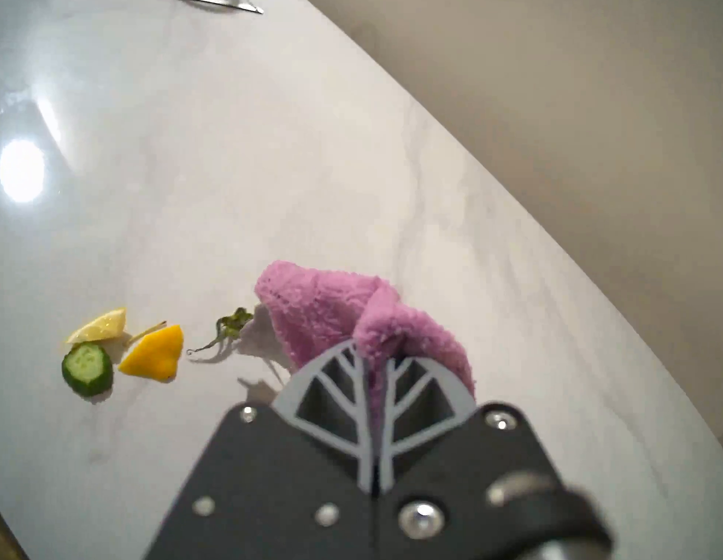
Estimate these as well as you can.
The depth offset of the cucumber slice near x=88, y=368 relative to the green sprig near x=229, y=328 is -63 mm.
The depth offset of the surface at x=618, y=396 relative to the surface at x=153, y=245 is 230 mm.
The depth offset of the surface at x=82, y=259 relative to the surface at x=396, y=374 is 123 mm.
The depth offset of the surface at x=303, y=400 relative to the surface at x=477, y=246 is -425 mm.
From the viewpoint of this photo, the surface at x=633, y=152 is 684 mm away.
